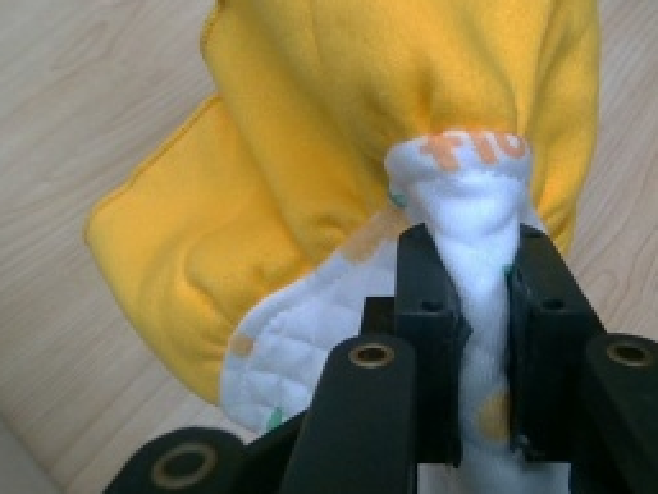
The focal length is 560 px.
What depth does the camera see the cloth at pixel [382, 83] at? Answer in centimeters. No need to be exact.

Its depth is about 8 centimeters.

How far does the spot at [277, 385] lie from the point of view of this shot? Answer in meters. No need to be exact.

Roughly 0.15 meters from the viewpoint.

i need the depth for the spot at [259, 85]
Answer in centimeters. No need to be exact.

That's 14 centimeters.

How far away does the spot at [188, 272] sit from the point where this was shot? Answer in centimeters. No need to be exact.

The depth is 17 centimeters.

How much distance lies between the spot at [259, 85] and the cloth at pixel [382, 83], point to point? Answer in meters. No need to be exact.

About 0.07 meters.

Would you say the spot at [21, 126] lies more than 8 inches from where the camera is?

Yes

